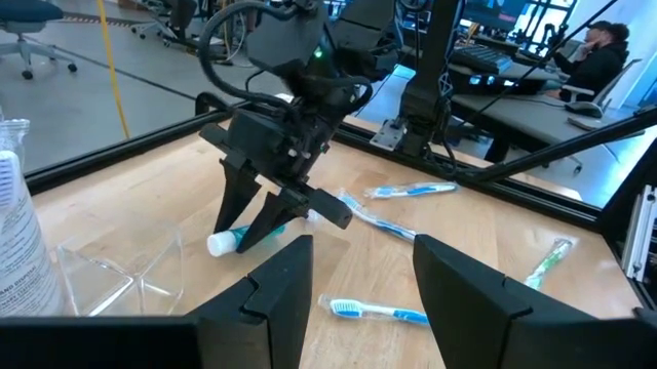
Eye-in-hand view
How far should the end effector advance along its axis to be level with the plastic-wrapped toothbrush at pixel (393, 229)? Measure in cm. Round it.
31
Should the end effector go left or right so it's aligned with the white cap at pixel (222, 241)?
left
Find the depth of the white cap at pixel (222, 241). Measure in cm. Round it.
33
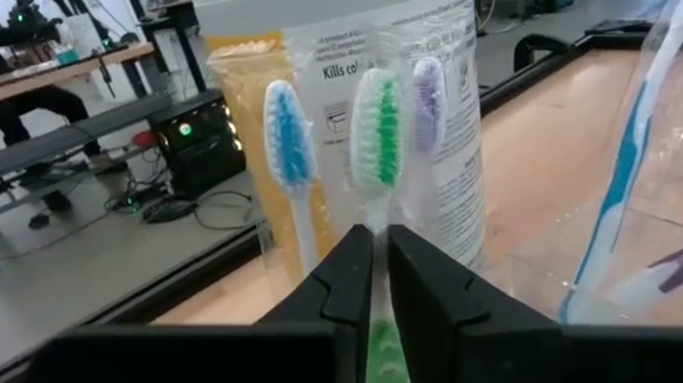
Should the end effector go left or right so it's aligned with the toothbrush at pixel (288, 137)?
left
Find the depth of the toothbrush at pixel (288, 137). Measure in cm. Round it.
12
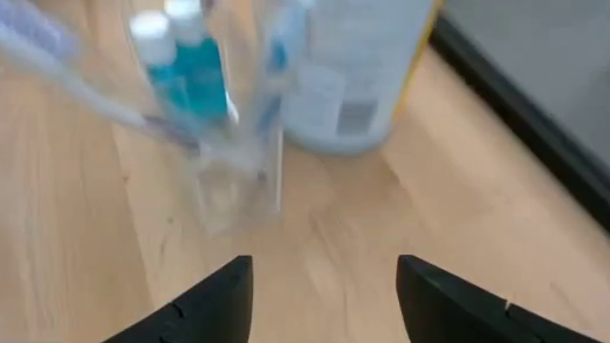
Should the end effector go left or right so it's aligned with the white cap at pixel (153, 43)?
left
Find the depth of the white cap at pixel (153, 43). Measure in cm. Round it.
21
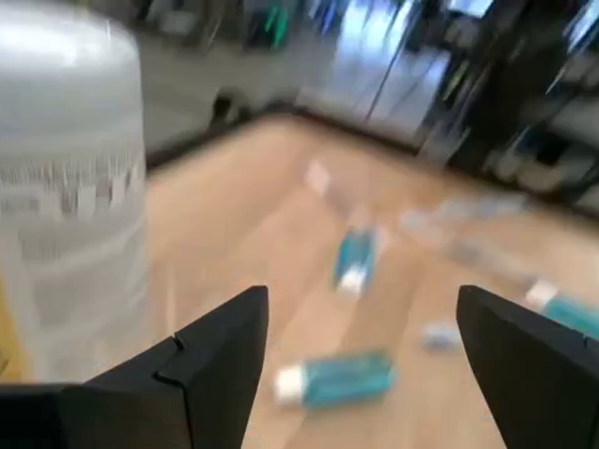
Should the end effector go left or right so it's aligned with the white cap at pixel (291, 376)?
left
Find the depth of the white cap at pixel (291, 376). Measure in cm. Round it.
28
